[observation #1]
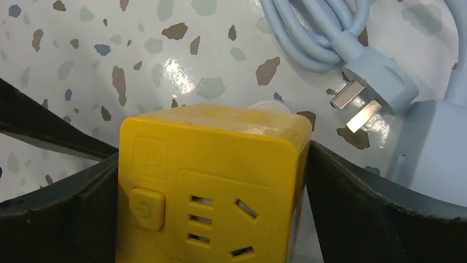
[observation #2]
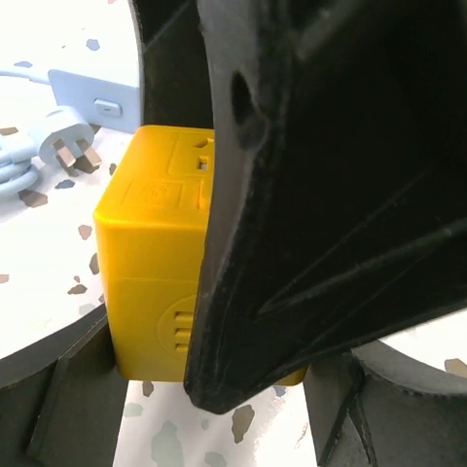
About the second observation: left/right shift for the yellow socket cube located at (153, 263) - left: 1 cm
